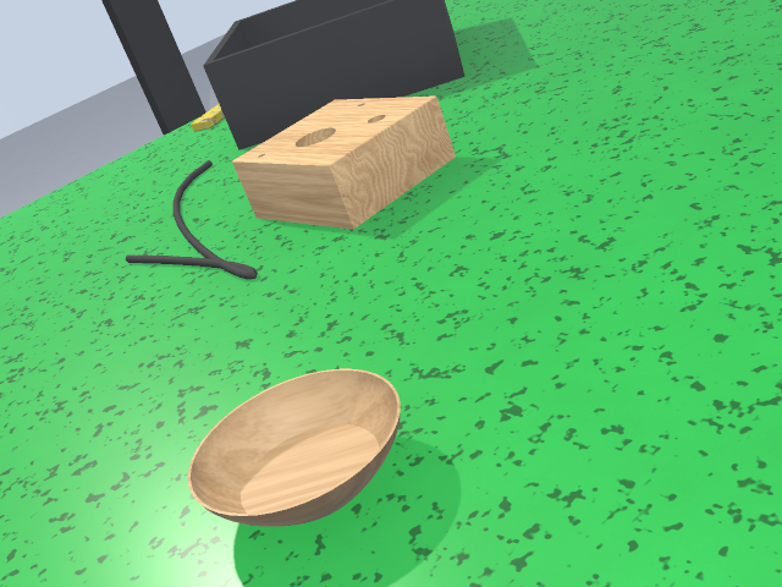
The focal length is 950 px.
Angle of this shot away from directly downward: 64 deg
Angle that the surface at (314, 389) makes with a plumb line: 32 deg
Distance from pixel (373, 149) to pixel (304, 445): 239 mm
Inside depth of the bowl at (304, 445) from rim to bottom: 17 mm
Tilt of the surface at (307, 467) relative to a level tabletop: 0 deg
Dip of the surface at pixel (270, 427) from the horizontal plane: 48 deg
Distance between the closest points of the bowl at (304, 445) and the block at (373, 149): 188 mm
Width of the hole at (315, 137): 27 mm
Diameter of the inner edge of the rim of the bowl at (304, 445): 79 mm
